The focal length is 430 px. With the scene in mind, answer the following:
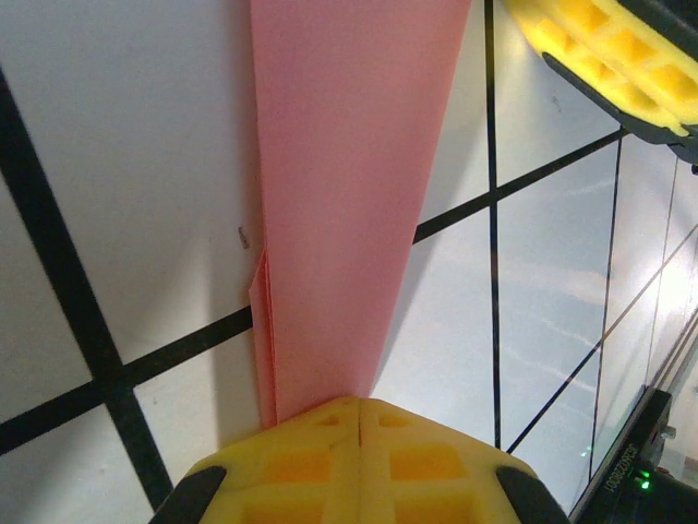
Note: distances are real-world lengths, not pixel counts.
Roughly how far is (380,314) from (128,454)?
0.168ft

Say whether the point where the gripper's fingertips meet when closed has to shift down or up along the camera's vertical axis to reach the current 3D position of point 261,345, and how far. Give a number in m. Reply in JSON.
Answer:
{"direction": "up", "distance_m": 0.020}

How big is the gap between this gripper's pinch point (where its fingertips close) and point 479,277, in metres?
0.06

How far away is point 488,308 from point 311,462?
0.253ft

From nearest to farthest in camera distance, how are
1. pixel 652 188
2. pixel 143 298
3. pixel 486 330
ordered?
pixel 143 298
pixel 486 330
pixel 652 188

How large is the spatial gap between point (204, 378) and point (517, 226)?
102mm

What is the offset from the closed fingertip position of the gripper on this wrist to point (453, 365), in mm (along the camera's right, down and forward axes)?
(29, -6, 28)

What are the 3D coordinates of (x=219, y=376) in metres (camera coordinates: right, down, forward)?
(-0.021, 0.019, 0.072)

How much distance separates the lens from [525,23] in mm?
105

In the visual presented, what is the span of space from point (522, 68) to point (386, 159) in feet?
0.20

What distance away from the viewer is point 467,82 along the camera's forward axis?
0.10m

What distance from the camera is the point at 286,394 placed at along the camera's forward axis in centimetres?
7.9

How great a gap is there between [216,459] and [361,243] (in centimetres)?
4.4

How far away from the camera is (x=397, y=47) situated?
7.9 cm

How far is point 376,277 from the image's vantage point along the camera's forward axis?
0.09 meters

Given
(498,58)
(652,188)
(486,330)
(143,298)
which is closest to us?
(143,298)

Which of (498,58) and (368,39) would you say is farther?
(498,58)

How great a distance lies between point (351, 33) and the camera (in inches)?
2.81

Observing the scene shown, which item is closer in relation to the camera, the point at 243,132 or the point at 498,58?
the point at 243,132

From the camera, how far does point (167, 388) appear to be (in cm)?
6.6

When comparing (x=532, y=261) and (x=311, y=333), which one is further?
(x=532, y=261)

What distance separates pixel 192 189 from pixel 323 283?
0.03m

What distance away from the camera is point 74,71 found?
51 mm

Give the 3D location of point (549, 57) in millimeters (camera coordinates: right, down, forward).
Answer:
(53, -54, 112)

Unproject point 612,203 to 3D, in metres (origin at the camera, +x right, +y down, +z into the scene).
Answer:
(0.115, -0.026, 0.186)

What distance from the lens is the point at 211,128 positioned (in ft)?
0.21

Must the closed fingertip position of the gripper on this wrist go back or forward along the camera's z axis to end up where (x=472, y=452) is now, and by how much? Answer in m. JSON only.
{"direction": "back", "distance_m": 0.025}
